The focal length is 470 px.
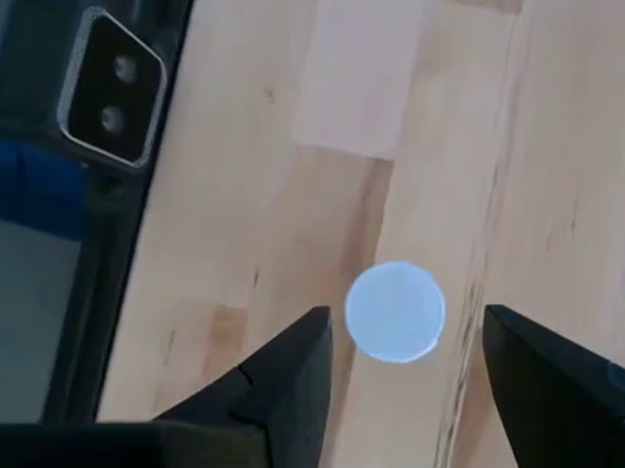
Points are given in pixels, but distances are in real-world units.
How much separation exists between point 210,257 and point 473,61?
13.0 cm

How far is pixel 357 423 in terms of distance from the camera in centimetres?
17.7

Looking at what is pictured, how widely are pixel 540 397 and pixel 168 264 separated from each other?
0.154 metres

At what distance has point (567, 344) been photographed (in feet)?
0.259

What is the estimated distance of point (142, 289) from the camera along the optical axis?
0.642ft

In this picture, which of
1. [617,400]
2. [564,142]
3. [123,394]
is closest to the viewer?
[617,400]

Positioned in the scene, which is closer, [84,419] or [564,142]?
[564,142]

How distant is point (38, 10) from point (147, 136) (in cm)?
4.9

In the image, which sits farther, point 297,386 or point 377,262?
point 377,262

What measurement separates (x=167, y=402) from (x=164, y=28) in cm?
15.0

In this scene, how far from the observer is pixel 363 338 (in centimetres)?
12.0

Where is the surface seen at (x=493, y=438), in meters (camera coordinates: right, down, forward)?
(0.068, 0.077, 0.168)

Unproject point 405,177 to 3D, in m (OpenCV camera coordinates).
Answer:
(0.037, -0.022, 0.182)

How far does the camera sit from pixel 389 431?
17.4 centimetres

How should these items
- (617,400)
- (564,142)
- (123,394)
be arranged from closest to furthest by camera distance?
1. (617,400)
2. (564,142)
3. (123,394)

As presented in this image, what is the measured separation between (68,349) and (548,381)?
186 millimetres

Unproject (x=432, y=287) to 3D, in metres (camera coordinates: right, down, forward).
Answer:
(0.032, 0.014, 0.120)

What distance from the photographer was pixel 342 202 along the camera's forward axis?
0.185 meters

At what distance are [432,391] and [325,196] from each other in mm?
86

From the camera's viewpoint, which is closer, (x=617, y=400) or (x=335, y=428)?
(x=617, y=400)

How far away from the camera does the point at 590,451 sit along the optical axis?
6.0 centimetres

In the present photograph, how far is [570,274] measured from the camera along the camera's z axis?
6.61 inches

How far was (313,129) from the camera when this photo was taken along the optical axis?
0.190 meters
